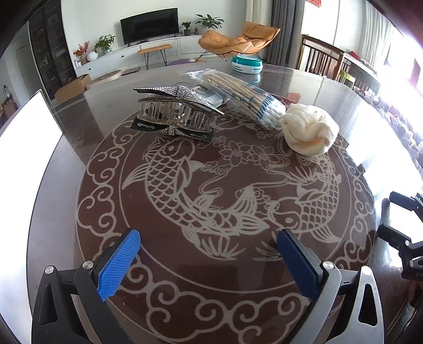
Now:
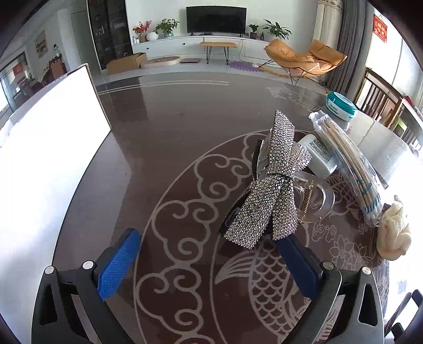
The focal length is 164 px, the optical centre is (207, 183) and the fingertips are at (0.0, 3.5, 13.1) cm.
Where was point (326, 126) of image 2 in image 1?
[207, 75]
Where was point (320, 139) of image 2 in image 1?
[203, 86]
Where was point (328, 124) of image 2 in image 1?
[211, 74]
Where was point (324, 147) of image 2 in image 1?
[207, 90]
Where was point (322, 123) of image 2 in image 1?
[204, 74]
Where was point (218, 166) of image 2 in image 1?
[126, 126]
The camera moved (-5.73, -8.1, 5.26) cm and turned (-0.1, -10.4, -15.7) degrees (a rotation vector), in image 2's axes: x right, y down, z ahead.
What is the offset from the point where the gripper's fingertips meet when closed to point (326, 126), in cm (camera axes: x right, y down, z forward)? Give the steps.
In image 1: (207, 75)
Lens distortion: too large to triangulate
Depth ≈ 14.0 cm
Right of the camera ≈ 13.5 cm
Down from the camera ≈ -6.5 cm
From the fingertips = (right, down, depth) - fingertips = (13.5, -6.5, 14.0) - (0.0, 3.5, 13.1) = (13.5, -10.0, 0.9) cm
Between the fingers? no
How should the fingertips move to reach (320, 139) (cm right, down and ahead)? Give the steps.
In image 1: (203, 86)
Lens distortion: too large to triangulate
Depth ≈ 14.7 cm
Right of the camera ≈ 12.7 cm
Down from the camera ≈ -5.0 cm
From the fingertips = (right, down, depth) - fingertips = (12.7, -5.0, 14.7) - (0.0, 3.5, 13.1) = (12.7, -8.5, 1.6) cm
Between the fingers? no
